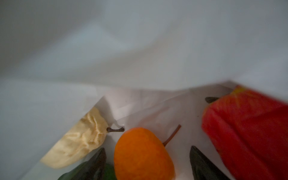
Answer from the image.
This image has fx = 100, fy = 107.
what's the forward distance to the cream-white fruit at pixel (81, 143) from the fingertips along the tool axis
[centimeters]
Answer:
1.3 centimeters
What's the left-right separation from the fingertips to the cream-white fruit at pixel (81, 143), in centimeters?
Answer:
6.9 centimeters left
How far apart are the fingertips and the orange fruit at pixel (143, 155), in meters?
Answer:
0.020 meters
